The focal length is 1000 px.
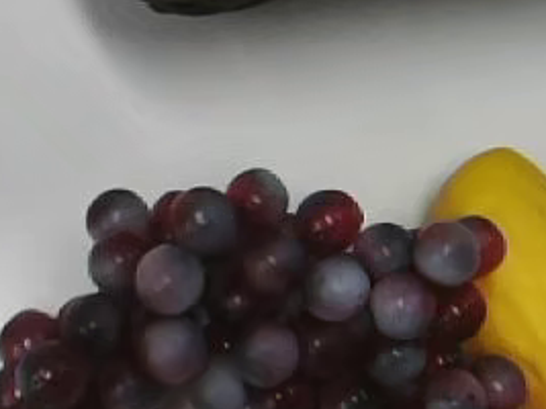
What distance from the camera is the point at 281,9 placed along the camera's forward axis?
0.342 metres

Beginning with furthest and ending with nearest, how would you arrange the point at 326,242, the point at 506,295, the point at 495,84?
the point at 495,84 > the point at 506,295 > the point at 326,242

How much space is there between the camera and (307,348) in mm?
270

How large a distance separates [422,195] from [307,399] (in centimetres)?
9.6

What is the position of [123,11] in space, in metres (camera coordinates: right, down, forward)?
(-0.049, -0.063, 0.331)

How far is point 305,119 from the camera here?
0.337 metres

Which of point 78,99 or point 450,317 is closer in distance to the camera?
point 450,317

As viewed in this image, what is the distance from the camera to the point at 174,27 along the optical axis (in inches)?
13.13

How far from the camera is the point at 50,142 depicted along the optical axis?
0.320 meters

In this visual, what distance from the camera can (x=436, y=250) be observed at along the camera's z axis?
10.60 inches

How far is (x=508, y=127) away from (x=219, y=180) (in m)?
0.104

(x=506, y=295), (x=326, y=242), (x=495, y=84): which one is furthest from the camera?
(x=495, y=84)

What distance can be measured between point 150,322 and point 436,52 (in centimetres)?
15.1

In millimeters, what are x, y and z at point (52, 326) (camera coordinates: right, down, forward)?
(-60, 33, 273)

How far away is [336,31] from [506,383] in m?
0.131

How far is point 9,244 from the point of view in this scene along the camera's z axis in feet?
1.026

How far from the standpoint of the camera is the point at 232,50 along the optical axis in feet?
1.103

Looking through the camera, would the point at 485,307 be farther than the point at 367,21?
No

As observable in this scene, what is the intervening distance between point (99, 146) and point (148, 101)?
0.022m

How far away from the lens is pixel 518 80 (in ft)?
1.162

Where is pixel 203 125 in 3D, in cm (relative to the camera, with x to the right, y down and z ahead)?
(-2.3, -2.6, 33.0)

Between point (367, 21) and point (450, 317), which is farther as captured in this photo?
point (367, 21)

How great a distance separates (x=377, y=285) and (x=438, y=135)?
9.4cm
